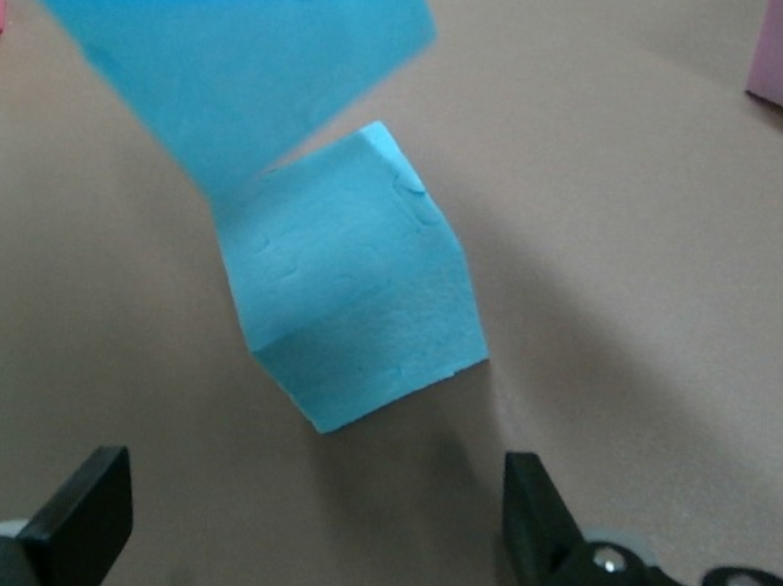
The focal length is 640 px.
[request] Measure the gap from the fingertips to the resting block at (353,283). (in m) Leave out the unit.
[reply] 0.048
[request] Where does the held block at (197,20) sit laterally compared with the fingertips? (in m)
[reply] 0.026 left
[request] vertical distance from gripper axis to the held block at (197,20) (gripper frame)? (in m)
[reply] 0.109 up
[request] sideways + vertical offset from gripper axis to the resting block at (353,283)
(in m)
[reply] 0.008 right; 0.047 up
